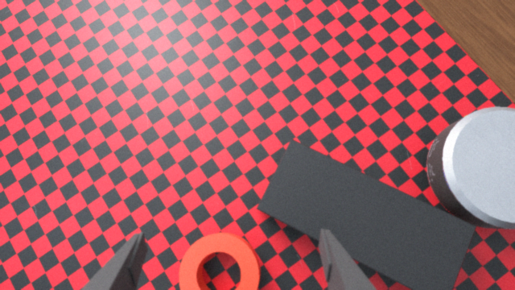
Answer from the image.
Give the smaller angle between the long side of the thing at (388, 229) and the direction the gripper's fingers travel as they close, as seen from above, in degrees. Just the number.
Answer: 28
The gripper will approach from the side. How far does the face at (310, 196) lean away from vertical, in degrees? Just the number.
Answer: 90
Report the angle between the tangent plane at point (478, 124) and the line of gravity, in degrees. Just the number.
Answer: 90
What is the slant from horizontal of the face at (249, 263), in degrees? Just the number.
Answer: 0
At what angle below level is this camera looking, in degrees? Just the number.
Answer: 77
